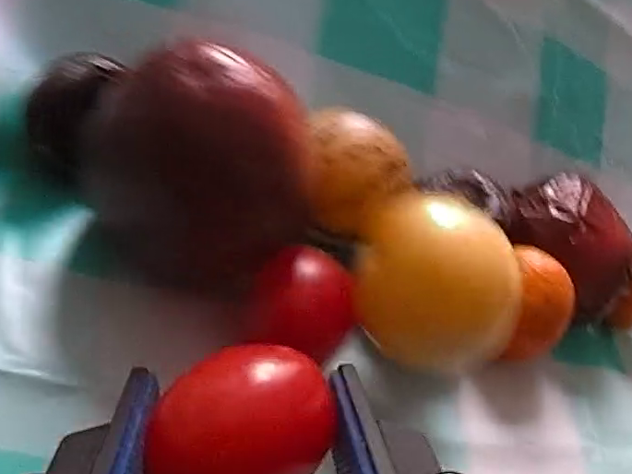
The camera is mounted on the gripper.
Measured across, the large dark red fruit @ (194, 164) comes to 2.4 in.
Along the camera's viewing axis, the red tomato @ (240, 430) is 3.9 in out.
